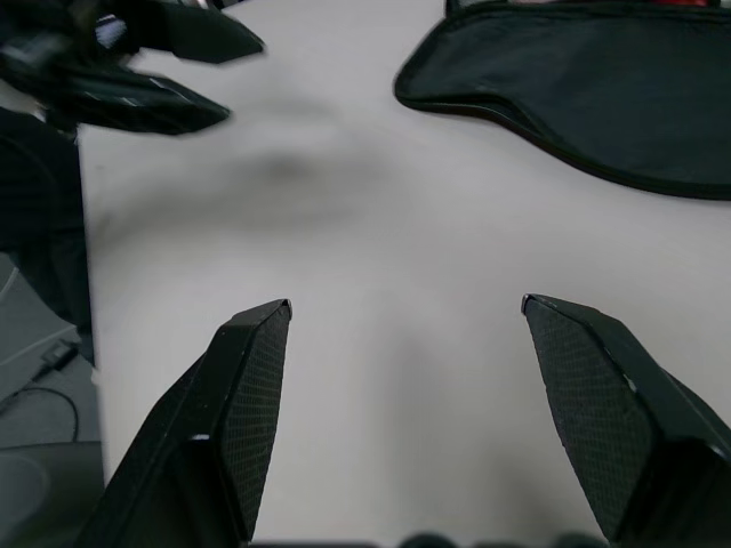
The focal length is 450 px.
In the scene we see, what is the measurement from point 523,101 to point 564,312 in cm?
21.9

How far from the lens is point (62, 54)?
18.8 cm

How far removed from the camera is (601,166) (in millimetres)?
229

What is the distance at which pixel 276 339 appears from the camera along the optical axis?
89 mm

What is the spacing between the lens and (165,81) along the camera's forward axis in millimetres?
195

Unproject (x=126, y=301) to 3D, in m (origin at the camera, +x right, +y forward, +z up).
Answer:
(-0.133, 0.257, -0.016)

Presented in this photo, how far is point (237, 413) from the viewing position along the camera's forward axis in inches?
2.58

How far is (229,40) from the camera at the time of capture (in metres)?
0.238

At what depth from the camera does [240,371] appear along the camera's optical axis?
69mm

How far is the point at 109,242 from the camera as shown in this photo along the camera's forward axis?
301 mm

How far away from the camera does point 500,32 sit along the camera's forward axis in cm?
31.7

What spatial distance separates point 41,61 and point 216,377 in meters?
0.188

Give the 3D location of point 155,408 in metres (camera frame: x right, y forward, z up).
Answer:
(-0.029, 0.065, -0.019)

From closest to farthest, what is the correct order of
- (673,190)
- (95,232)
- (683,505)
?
(683,505)
(673,190)
(95,232)

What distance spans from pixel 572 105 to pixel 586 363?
0.751ft

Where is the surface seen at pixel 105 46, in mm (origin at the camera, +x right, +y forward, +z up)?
(-121, 212, 109)

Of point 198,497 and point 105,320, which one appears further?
point 105,320

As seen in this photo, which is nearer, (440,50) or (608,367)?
(608,367)

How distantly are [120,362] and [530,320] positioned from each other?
204mm

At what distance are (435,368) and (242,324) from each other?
3.92 inches

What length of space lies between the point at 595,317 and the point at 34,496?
0.378 m

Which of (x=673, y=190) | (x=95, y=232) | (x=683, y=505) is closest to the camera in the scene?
(x=683, y=505)

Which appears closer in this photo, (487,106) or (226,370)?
(226,370)
